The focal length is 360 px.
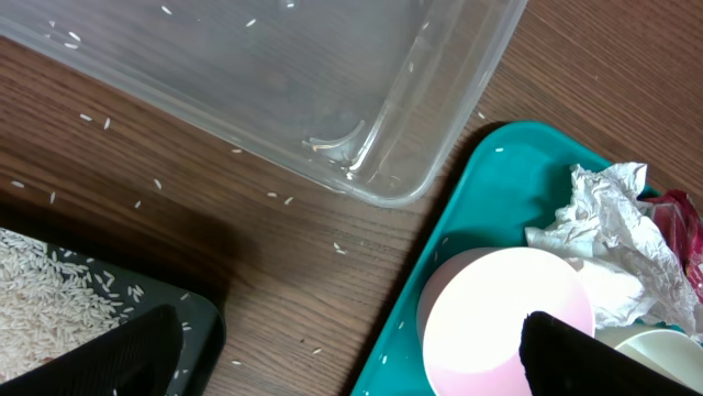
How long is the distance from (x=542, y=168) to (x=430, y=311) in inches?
5.58

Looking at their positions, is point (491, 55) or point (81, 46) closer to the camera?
point (491, 55)

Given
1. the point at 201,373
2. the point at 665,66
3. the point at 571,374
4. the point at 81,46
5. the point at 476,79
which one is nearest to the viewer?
the point at 571,374

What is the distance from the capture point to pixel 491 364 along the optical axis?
0.271 metres

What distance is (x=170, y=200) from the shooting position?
226mm

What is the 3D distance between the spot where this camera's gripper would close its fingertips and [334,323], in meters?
0.170

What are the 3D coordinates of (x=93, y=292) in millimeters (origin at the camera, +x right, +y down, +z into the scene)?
(-161, 58, 220)

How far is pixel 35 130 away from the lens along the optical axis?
0.682 ft

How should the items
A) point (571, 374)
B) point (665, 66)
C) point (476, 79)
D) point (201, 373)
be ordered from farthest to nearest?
1. point (665, 66)
2. point (201, 373)
3. point (476, 79)
4. point (571, 374)

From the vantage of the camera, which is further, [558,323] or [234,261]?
[234,261]

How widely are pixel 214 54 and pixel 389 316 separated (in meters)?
0.205

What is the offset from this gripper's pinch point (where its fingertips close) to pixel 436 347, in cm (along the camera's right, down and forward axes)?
(5.5, 6.1, 13.1)

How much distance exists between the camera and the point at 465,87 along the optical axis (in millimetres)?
155

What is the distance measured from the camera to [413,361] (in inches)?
10.50

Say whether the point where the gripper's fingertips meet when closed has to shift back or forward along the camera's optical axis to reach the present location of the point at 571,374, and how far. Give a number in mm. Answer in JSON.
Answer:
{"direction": "back", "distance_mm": 20}

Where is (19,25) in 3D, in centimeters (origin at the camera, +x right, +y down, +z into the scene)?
(-18.5, -9.6, 19.7)

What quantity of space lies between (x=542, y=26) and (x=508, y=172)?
0.359ft

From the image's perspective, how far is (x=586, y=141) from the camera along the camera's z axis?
0.909 ft

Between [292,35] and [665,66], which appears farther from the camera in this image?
[665,66]

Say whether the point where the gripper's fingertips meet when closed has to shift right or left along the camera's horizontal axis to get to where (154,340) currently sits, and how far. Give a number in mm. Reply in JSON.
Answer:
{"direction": "left", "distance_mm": 45}

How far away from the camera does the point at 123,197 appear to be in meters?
0.221

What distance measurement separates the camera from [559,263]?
226 mm

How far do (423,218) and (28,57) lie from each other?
10.33 inches

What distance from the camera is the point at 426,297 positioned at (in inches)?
9.45

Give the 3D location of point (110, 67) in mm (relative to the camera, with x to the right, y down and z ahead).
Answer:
(-143, -77, 209)

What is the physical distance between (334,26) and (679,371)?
1.124 ft

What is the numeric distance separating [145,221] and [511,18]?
0.232 metres
